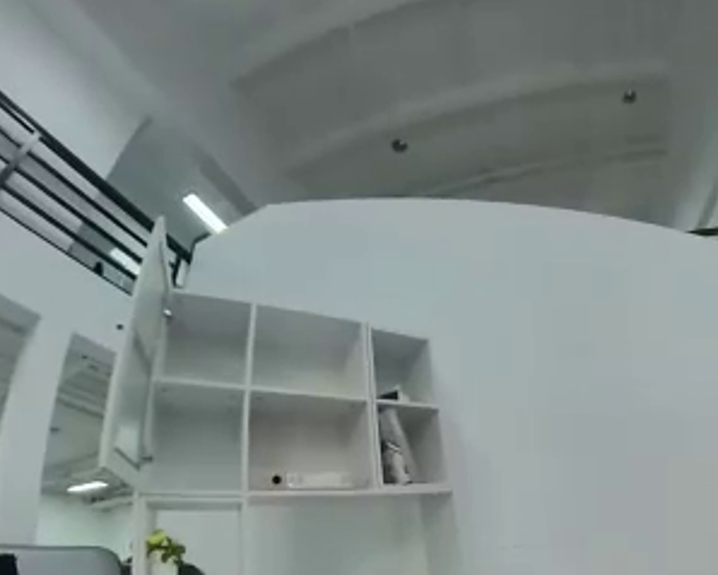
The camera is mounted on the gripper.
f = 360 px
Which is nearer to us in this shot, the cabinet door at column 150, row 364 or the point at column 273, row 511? cabinet door at column 150, row 364
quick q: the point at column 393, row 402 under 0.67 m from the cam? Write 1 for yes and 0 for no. 0
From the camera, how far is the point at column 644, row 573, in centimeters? 70.4
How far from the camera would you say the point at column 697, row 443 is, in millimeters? 908
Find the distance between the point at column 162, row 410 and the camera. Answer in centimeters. 112.5
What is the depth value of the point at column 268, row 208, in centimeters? 319.9
